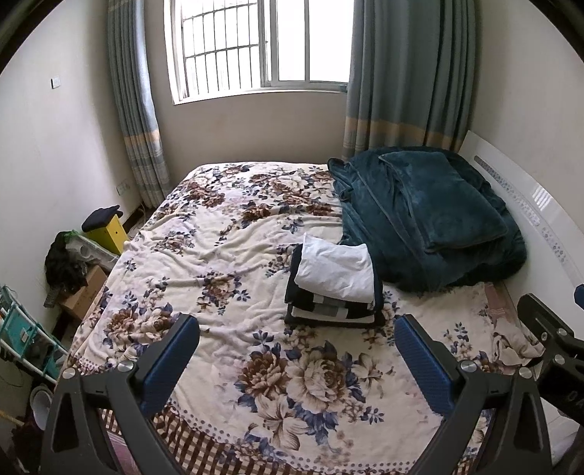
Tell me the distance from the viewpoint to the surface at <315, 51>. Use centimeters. Close to 139.4 cm.
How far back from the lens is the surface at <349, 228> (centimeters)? The camera is 104.6 cm from the surface at <349, 228>.
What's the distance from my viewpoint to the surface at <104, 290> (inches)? It's about 32.6 in away.
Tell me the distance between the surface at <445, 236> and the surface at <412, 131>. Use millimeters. Somewhere around 1094 mm.
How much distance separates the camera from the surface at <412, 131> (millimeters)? Somewhere near 1453 mm.
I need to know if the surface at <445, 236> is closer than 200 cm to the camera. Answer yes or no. yes
